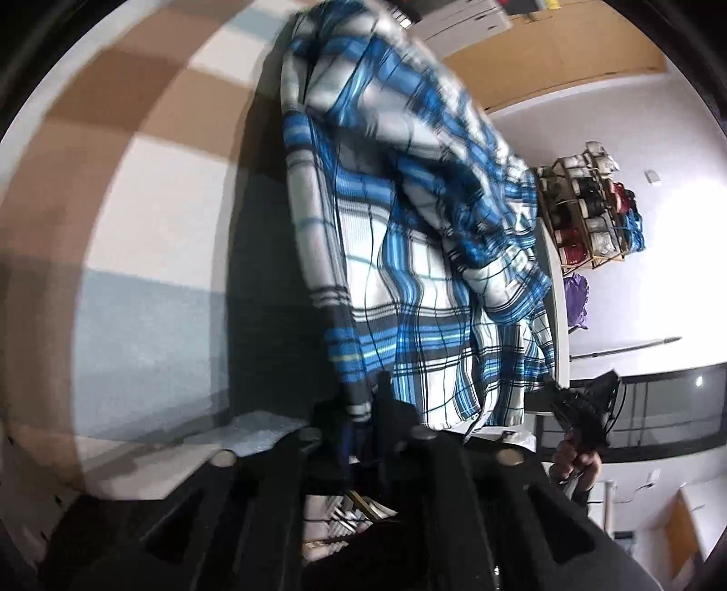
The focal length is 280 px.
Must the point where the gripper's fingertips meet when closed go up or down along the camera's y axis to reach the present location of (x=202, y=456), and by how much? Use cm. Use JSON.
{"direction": "down", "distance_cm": 2.3}

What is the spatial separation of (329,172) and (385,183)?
0.041 meters

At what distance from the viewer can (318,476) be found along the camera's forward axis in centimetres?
6.2

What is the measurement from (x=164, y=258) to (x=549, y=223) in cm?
151.3

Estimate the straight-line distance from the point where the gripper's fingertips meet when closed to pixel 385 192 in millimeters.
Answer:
97

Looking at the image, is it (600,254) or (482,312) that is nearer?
(482,312)

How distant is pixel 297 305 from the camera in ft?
0.408

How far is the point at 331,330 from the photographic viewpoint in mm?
94

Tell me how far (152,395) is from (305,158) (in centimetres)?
10.2

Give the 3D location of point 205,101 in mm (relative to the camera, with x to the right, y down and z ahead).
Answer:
(-75, -97, 91)

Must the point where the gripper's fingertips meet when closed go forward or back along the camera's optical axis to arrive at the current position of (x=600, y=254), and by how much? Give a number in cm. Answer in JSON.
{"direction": "forward", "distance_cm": 80.7}

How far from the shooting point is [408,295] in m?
0.155

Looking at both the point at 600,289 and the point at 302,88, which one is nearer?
the point at 302,88

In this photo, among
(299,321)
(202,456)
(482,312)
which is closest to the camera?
(202,456)

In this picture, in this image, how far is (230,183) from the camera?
103 mm

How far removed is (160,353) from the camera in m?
0.079

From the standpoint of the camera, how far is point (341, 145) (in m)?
0.121

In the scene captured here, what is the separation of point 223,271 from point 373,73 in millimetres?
115

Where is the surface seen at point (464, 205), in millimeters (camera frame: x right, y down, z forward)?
(62, -62, 158)

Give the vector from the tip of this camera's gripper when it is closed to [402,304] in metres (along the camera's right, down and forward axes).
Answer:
(0.021, -0.036, 0.020)

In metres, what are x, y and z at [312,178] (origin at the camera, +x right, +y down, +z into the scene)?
(-0.018, -0.046, 0.093)

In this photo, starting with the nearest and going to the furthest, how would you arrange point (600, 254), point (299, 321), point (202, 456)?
point (202, 456), point (299, 321), point (600, 254)

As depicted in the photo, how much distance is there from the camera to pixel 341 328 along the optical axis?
0.309 ft

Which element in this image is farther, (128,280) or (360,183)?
(360,183)

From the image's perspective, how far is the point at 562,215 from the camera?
3.624 ft

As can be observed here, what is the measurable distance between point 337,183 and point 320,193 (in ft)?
0.100

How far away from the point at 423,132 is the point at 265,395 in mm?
142
